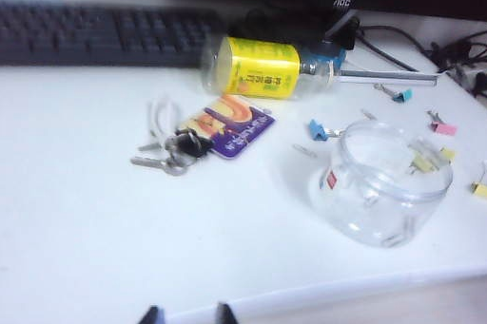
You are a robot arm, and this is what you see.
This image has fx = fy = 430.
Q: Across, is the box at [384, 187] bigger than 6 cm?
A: Yep
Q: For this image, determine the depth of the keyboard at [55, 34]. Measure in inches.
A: 19.4 in
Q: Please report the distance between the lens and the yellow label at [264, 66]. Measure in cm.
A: 48.8 cm
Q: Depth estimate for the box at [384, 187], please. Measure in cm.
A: 34.7 cm
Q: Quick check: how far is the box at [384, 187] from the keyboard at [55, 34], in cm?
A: 38.8 cm
